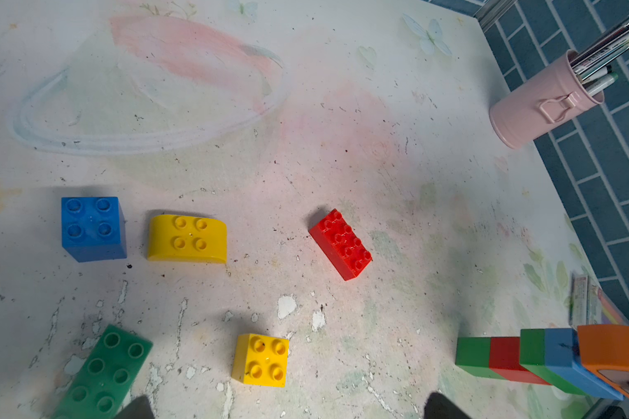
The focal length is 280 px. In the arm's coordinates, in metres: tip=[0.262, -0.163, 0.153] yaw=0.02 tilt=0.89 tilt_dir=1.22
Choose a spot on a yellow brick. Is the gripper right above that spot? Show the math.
Yellow brick: at (186, 238)
Going straight down, the gripper lands at: (213, 369)
Error right in the image ≈ -0.033 m
Error up in the image ≈ 0.093 m
Image right, in the arm's axes = (cos(yaw), sin(yaw)) = (cos(0.02), sin(0.02)) = (1.000, 0.020)
Image up, in the arm's axes = (-sin(yaw), cos(yaw)) = (-0.020, 1.000)
Move = error right × image right + error up × image up = -0.033 × (1.000, 0.020) + 0.093 × (-0.020, 1.000) = (-0.035, 0.092) m
Goal = tip + move = (0.262, -0.163) + (-0.035, 0.092) = (0.227, -0.071) m
Distance to move = √((-0.035)² + 0.092²) = 0.098 m
Lined up (within 0.02 m)? 0.098 ≥ 0.02, so no
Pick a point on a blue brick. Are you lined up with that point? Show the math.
Blue brick: at (92, 217)
Going straight down, the gripper lands at: (213, 369)
Error right in the image ≈ -0.093 m
Error up in the image ≈ 0.092 m
Image right, in the arm's axes = (cos(yaw), sin(yaw)) = (cos(0.02), sin(0.02)) = (1.000, 0.020)
Image up, in the arm's axes = (-sin(yaw), cos(yaw)) = (-0.020, 1.000)
Move = error right × image right + error up × image up = -0.093 × (1.000, 0.020) + 0.092 × (-0.020, 1.000) = (-0.095, 0.090) m
Goal = tip + move = (0.262, -0.163) + (-0.095, 0.090) = (0.167, -0.073) m
Distance to move = √((-0.095)² + 0.090²) = 0.131 m
Lined up (within 0.02 m)? 0.131 ≥ 0.02, so no
